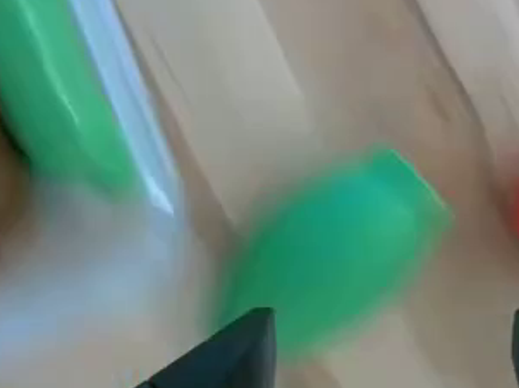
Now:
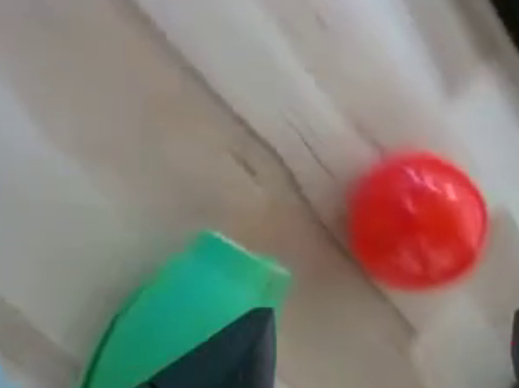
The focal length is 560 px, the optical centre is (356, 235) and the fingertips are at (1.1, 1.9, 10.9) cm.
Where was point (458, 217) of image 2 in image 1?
out of view
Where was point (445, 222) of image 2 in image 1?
out of view
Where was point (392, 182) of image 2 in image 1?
out of view
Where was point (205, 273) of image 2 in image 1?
[373, 185]
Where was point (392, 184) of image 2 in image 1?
out of view
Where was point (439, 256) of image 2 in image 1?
out of view
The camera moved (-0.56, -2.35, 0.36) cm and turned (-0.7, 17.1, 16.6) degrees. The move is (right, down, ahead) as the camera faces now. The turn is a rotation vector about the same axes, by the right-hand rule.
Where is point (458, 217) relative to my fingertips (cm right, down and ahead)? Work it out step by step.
Match in image 1: out of view, so can't triangulate
Estimated depth ≈ 20.5 cm
Right of the camera = (x − centre x) × depth ÷ focal length = (458 − 356) × 20.5 ÷ 560 = 3.7 cm
Down from the camera = (y − centre y) × depth ÷ focal length = (217 − 235) × 20.5 ÷ 560 = -0.7 cm
From the fingertips = (right, down, depth) − fingertips = (3.7, -0.7, 20.5) − (1.1, 1.9, 10.9) = (2.6, -2.6, 9.6) cm
Would the fingertips close on that exact spot? no
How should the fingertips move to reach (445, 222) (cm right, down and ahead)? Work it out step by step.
Match in image 1: out of view, so can't triangulate
Estimated depth ≈ 20.4 cm
Right of the camera = (x − centre x) × depth ÷ focal length = (445 − 356) × 20.4 ÷ 560 = 3.2 cm
Down from the camera = (y − centre y) × depth ÷ focal length = (222 − 235) × 20.4 ÷ 560 = -0.5 cm
From the fingertips = (right, down, depth) − fingertips = (3.2, -0.5, 20.4) − (1.1, 1.9, 10.9) = (2.1, -2.4, 9.5) cm
Would the fingertips close on that exact spot? no
